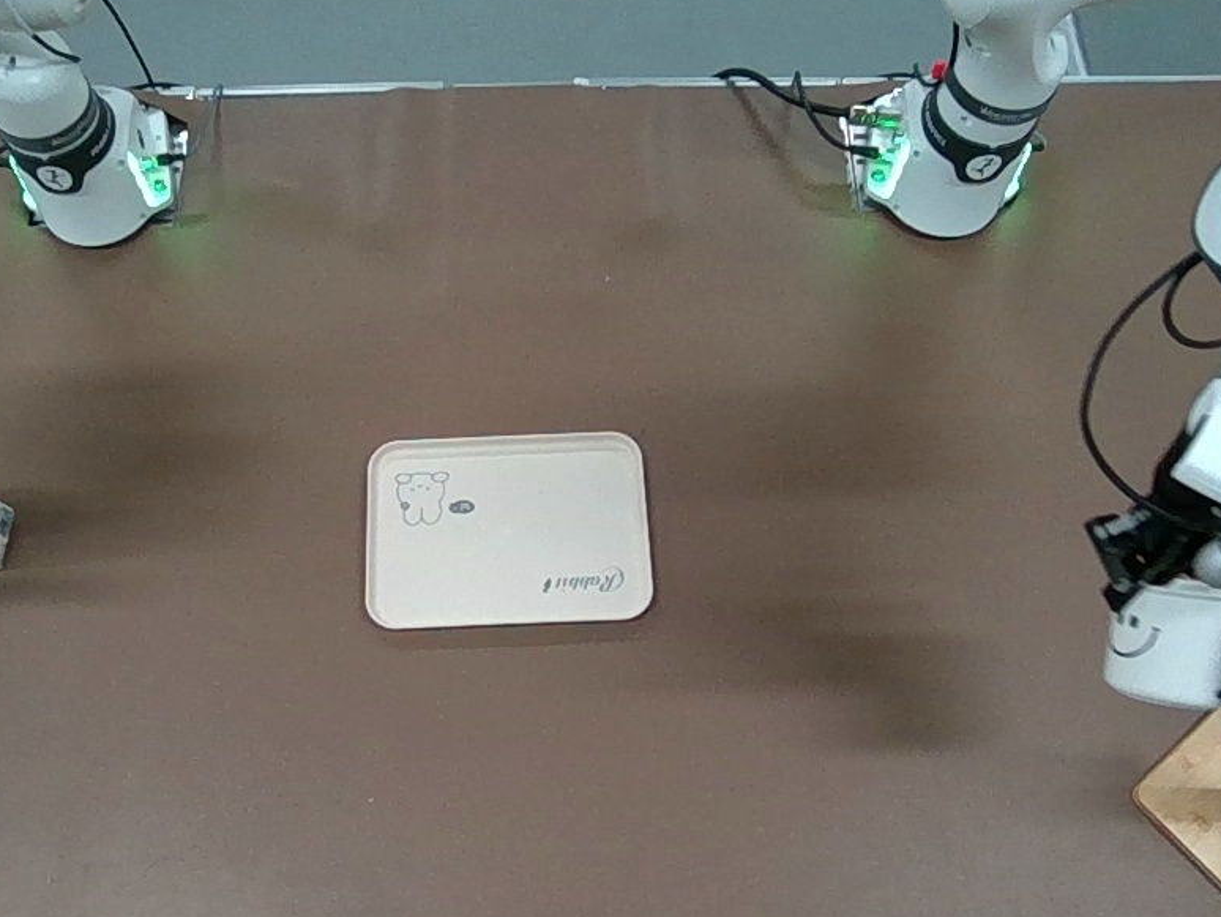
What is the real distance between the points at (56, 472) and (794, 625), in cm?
83.6
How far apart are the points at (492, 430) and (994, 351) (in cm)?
59.1
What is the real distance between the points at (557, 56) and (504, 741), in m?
1.910
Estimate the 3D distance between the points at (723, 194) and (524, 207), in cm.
24.9
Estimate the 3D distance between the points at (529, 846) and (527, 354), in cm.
56.0
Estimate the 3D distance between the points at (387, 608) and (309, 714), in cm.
13.6
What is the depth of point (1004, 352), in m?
1.209
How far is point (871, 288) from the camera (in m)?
1.243
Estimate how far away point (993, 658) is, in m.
1.081
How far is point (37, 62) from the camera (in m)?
1.062
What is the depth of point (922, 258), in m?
1.259
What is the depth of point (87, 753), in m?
1.068
